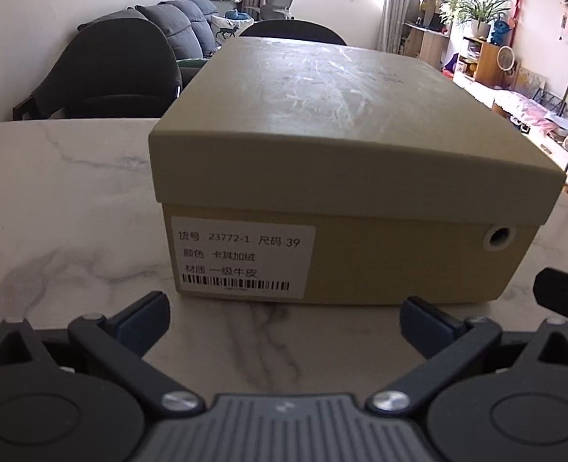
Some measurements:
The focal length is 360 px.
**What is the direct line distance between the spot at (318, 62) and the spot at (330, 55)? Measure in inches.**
around 1.5 inches

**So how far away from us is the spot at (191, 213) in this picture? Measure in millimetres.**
around 192 millimetres

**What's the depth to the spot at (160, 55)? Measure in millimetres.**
around 937 millimetres

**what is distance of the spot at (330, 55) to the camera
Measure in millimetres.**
around 317 millimetres

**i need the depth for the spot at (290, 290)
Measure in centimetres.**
around 22.8 centimetres

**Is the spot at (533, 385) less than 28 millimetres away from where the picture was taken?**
no

